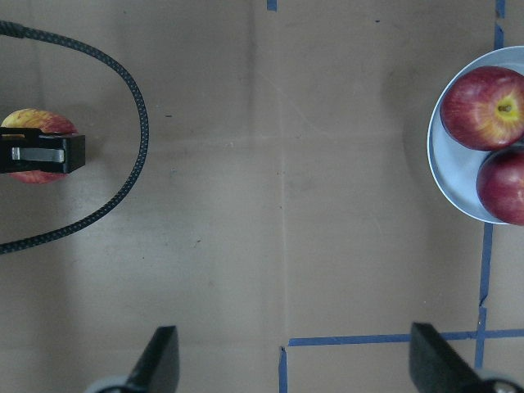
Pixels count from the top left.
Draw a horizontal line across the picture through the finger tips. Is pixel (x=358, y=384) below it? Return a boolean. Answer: True
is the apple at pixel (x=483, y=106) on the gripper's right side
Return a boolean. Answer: True
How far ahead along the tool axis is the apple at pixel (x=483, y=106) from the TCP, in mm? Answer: 189 millimetres
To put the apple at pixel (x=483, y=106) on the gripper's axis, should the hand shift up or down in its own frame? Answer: Up
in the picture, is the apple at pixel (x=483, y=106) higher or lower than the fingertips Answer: Higher
